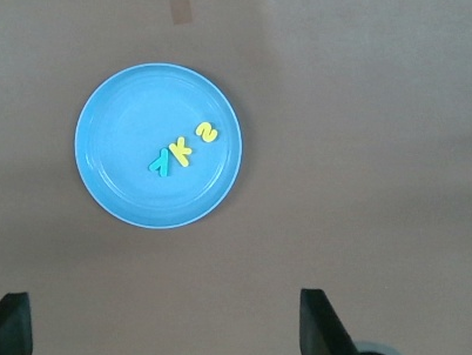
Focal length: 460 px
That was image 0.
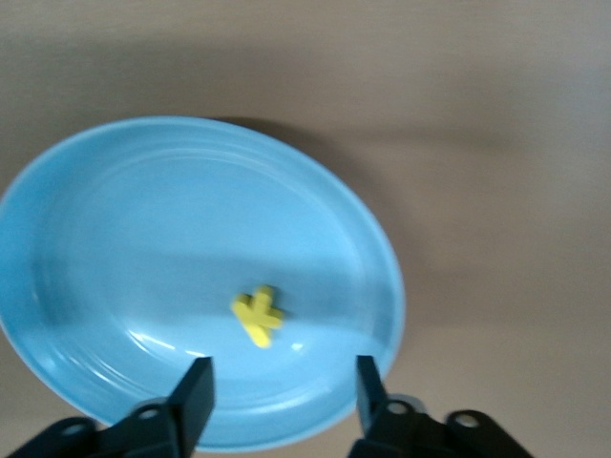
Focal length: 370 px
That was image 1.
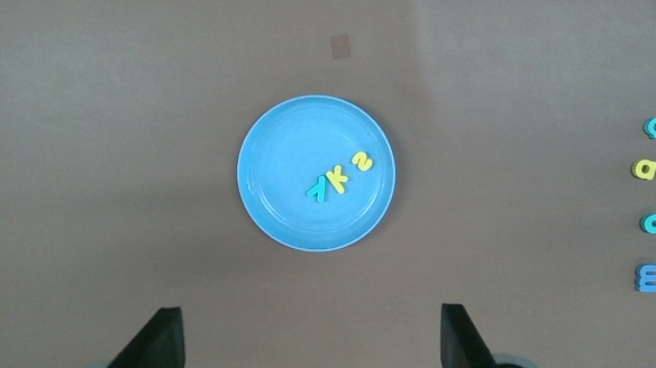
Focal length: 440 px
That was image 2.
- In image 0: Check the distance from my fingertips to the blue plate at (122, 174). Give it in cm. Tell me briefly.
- roughly 40.2 cm
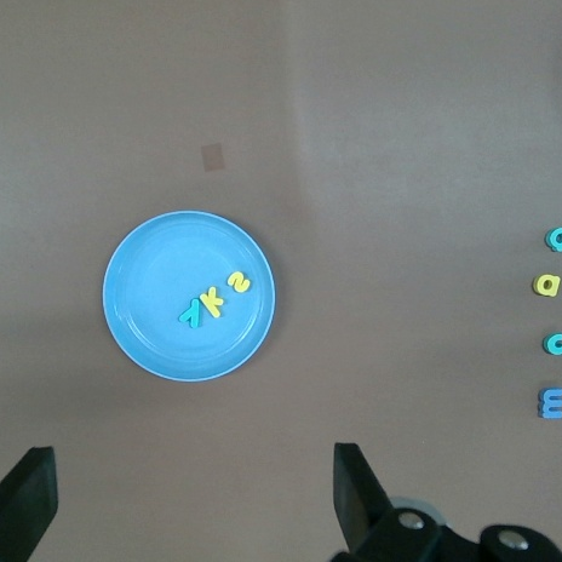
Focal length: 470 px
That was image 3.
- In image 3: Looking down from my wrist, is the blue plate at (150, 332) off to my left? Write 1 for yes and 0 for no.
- 1
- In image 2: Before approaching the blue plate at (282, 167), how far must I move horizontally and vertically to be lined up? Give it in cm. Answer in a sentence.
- Translate 6.6 cm to the left and 0.4 cm up.
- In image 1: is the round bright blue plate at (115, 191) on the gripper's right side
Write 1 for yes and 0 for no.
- 0
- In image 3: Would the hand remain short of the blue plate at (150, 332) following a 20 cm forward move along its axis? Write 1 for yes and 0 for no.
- 1
